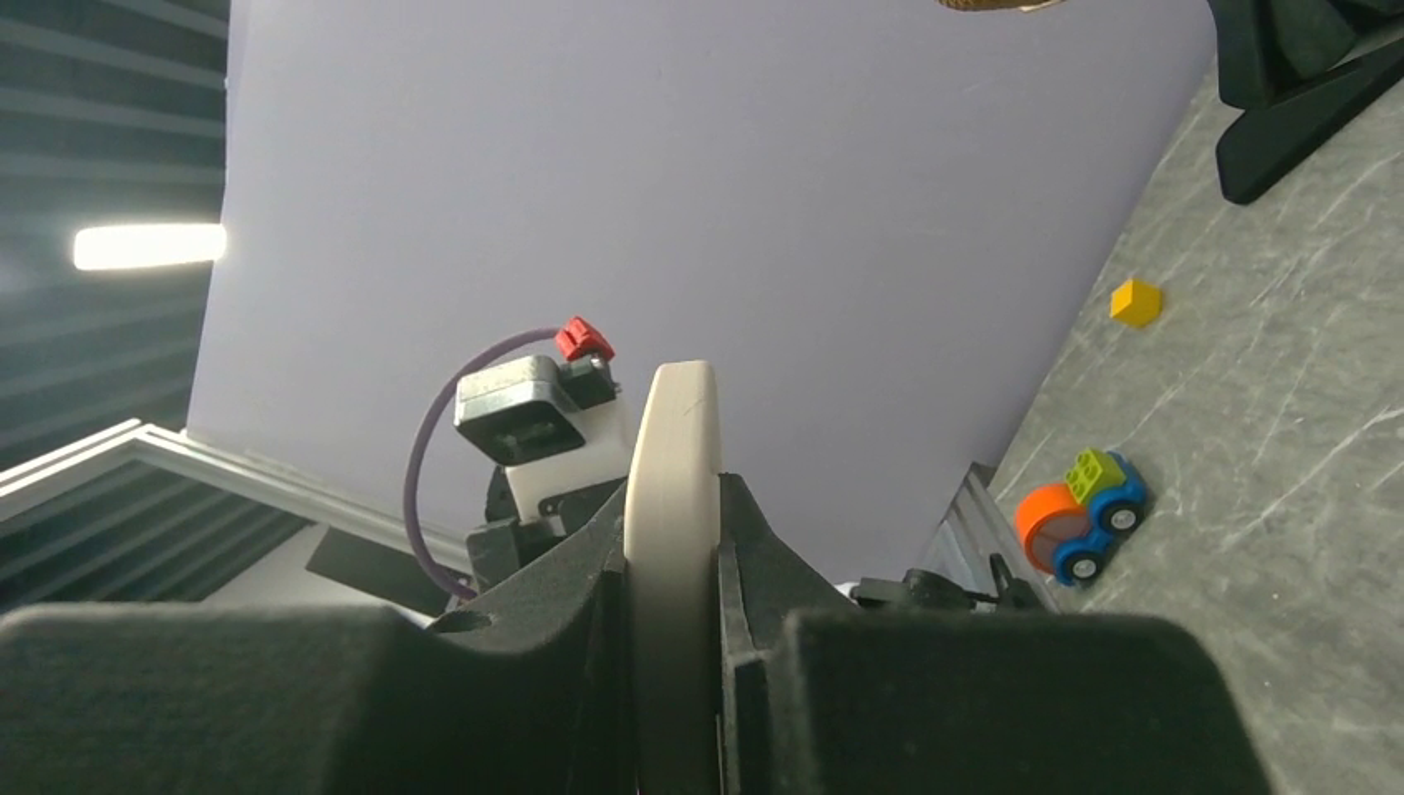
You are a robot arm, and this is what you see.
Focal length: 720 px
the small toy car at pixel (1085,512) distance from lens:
50.6 cm
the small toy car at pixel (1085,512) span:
9.9 cm
